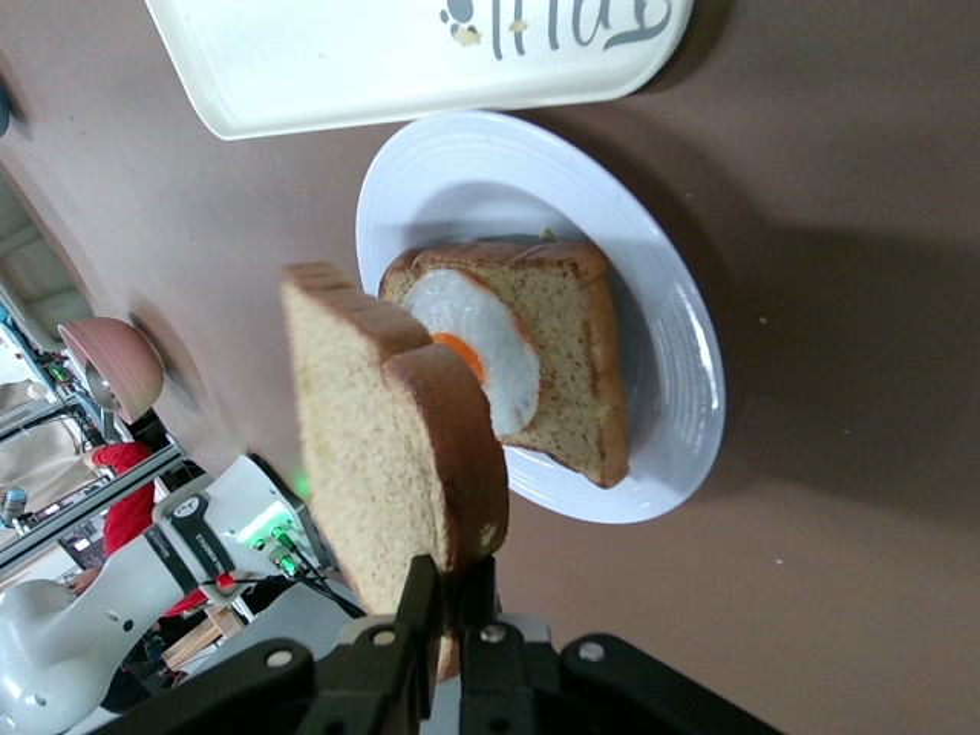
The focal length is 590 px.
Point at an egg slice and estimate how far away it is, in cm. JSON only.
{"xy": [464, 317], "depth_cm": 27.9}
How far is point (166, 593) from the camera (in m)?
0.831
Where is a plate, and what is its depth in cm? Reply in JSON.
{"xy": [457, 175], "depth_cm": 26.3}
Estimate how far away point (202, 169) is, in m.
0.509
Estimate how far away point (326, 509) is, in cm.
22.8
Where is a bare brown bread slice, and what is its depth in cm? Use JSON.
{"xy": [553, 284], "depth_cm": 23.9}
